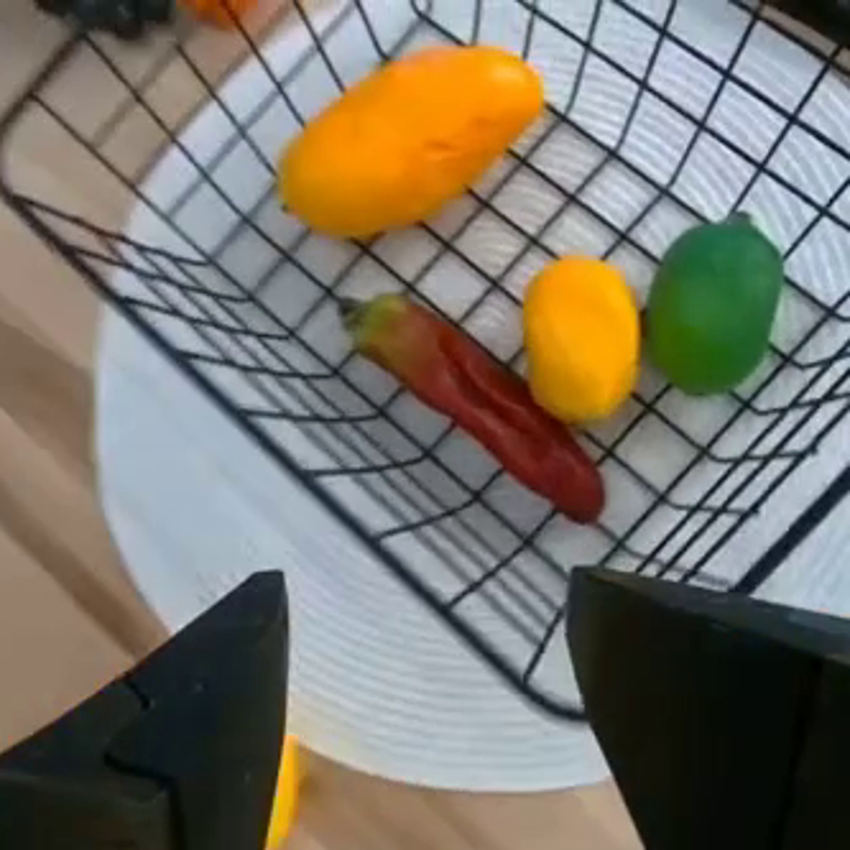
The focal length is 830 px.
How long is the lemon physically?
It measures roughly 7 cm.
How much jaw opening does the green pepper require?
Approximately 5 cm.
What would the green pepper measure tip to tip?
It's about 7 cm long.
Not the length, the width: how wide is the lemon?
About 4 cm across.
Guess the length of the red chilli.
It measures roughly 13 cm.
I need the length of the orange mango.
around 11 cm
